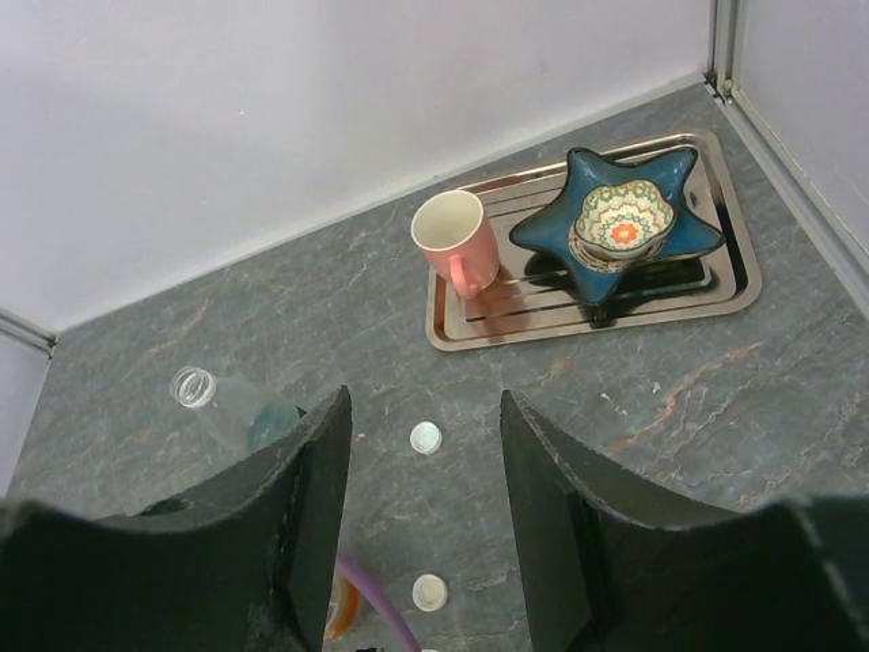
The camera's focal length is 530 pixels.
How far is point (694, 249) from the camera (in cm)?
51.7
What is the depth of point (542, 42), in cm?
64.5
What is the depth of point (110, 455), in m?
0.741
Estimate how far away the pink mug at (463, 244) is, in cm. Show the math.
Real span ≈ 11.6 cm
Edges: (431, 199), (491, 283)
Span in pixels = sqrt((491 - 431)^2 + (283 - 199)^2) = 103 px
Distance from the camera = focal length * real span / span in pixels = 530 * 11.6 / 103 = 59.7 cm
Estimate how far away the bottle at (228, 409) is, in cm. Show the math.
Real span ≈ 5.3 cm
Edges: (212, 435), (247, 382)
Span in pixels = sqrt((247 - 212)^2 + (435 - 382)^2) = 64 px
Distance from the camera = focal length * real span / span in pixels = 530 * 5.3 / 64 = 43.9 cm
